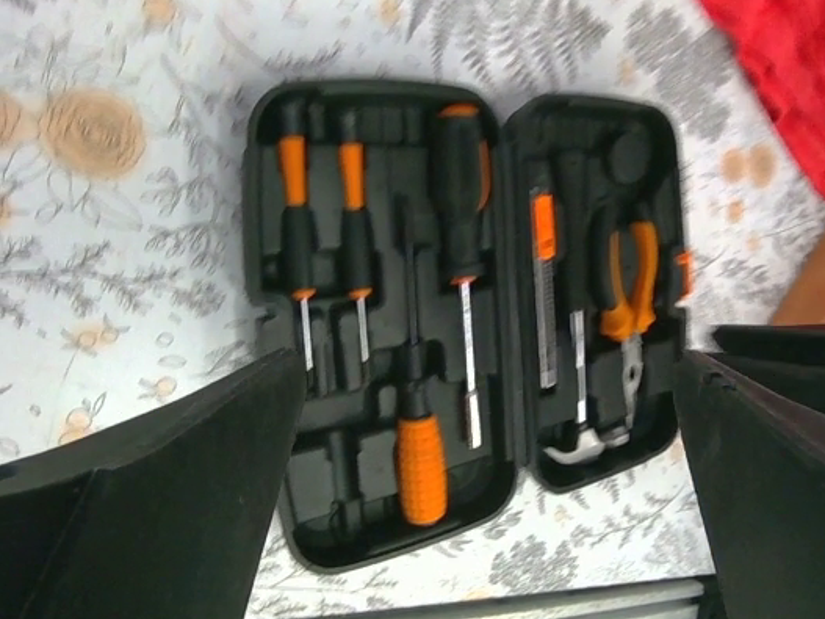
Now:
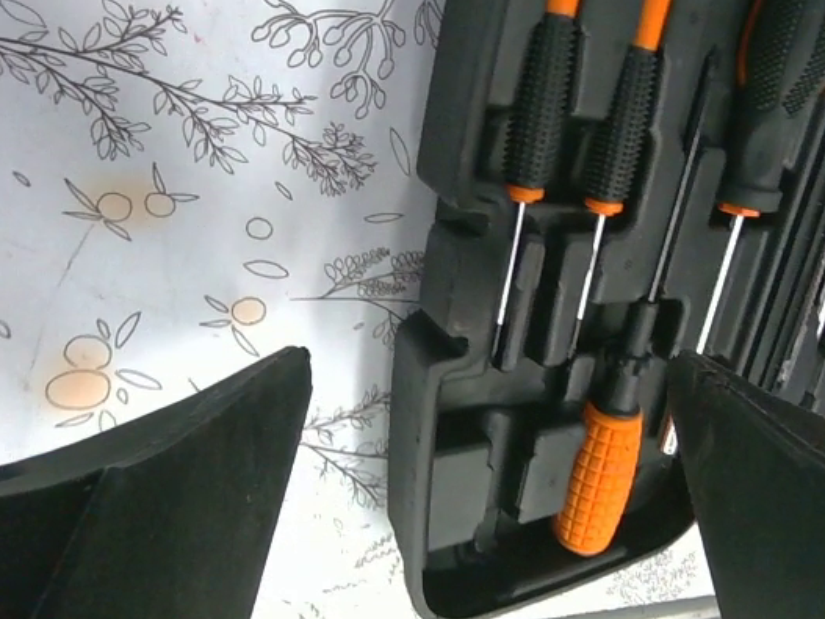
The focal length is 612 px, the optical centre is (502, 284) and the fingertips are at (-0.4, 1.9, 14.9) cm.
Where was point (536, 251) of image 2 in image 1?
[318, 324]
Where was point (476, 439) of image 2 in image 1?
[314, 444]
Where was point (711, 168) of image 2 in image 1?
[426, 259]
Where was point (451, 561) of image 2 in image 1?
[330, 539]
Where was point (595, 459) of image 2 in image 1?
[407, 452]
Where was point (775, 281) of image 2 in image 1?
[506, 320]
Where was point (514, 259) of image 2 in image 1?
[308, 331]
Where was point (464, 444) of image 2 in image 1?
[305, 447]
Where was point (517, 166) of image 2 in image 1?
[291, 281]
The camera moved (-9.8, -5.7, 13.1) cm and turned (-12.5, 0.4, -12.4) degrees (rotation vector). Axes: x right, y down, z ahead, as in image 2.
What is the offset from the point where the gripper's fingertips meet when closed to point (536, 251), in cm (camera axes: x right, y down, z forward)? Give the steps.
Match in image 1: (318, 324)
Lens distortion: small
With the camera's turn undone = (318, 324) rotated by (12.5, -0.4, 12.4) degrees = (320, 149)
Parallax in x = 320 - 536 = -216 px
Pixels from centre = 320 - 502 = -182 px
Depth = (focal length * move right - pixels from centre * move ahead) / parallax = (612 * (-9.8) - (-182) * 13.1) / (-216) = (-5997.6 - (-2384.2)) / (-216) = -3613.4 / (-216) = 16.7 cm
Right of the camera = (x - centre x) * depth / focal length = (536 - 502) * 16.7 / 612 = 0.9 cm
Down from the camera = (y - centre y) * depth / focal length = (251 - 284) * 16.7 / 612 = -0.9 cm
Offset = (right, down, depth) - fingertips = (0.9, -0.9, 16.7) - (-0.4, 1.9, 14.9) = (1.3, -2.8, 1.8) cm
Between the fingers? no
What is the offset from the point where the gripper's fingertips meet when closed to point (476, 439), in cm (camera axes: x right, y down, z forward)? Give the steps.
Match in image 1: (314, 444)
Lens distortion: small
With the camera's turn undone = (314, 444) rotated by (12.5, -0.4, 12.4) degrees = (299, 265)
Parallax in x = 299 - 476 = -177 px
Pixels from centre = 299 - 502 = -203 px
Depth = (focal length * move right - pixels from centre * move ahead) / parallax = (612 * (-9.8) - (-203) * 13.1) / (-177) = (-5997.6 - (-2659.3)) / (-177) = -3338.3 / (-177) = 18.9 cm
Right of the camera = (x - centre x) * depth / focal length = (476 - 502) * 18.9 / 612 = -0.8 cm
Down from the camera = (y - centre y) * depth / focal length = (439 - 284) * 18.9 / 612 = 4.8 cm
Offset = (right, down, depth) - fingertips = (-0.8, 4.8, 18.9) - (-0.4, 1.9, 14.9) = (-0.4, 2.9, 4.0) cm
Between the fingers? no
